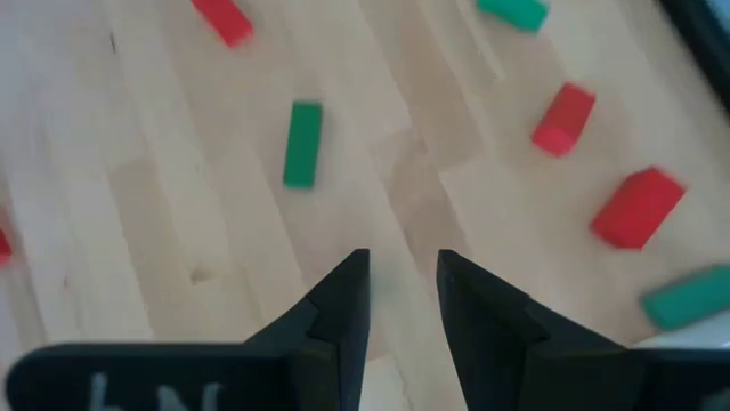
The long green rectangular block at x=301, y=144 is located 23.5 centimeters from the end effector's fingertips.
